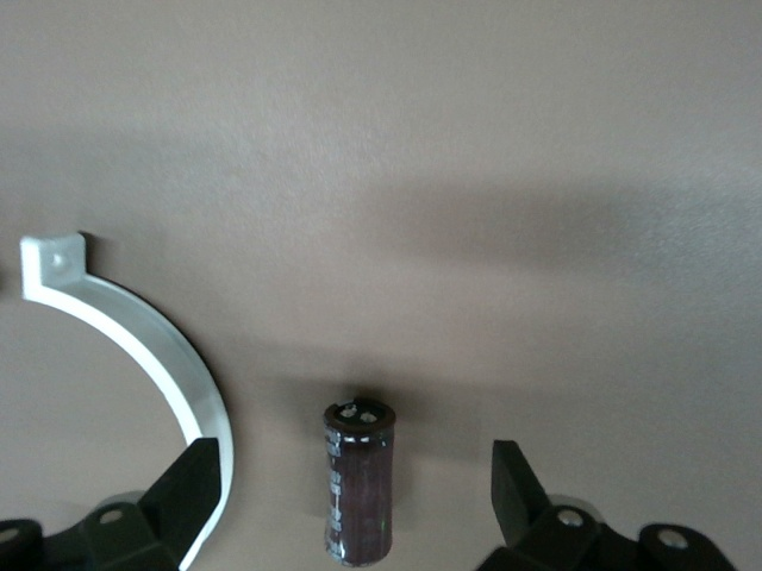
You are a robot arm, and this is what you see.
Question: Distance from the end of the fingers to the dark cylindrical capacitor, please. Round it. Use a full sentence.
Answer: The Euclidean distance from the gripper fingertips to the dark cylindrical capacitor is 2 cm.

